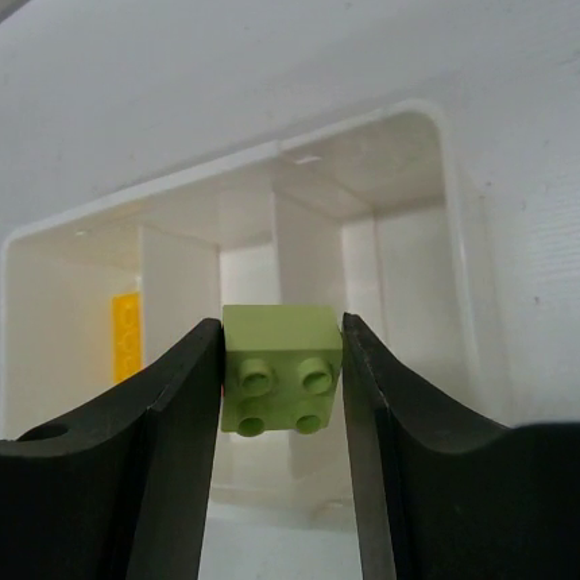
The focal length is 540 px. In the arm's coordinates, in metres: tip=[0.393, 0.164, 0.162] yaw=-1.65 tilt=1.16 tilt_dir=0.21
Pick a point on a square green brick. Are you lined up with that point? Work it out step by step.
Square green brick: at (282, 367)
Spot straight below the gripper: (283, 328)
Gap right in the picture ≈ 0.005 m
Gap up in the picture ≈ -0.011 m
Picture right, in the arm's axes = (cos(yaw), sin(yaw)) = (cos(-1.65), sin(-1.65)) = (-0.079, -0.997)
Picture up, in the arm's axes = (-sin(yaw), cos(yaw)) = (0.997, -0.079)
Move = gap right · picture right + gap up · picture up = 0.005 · (-0.079, -0.997) + (-0.011) · (0.997, -0.079) = (-0.011, -0.004) m
Goal = tip + move = (0.393, 0.164) + (-0.011, -0.004) = (0.382, 0.160) m
Distance to move = √((-0.011)² + (-0.004)²) = 0.012 m
Lined up (within 0.02 m)? 0.012 < 0.02, so yes
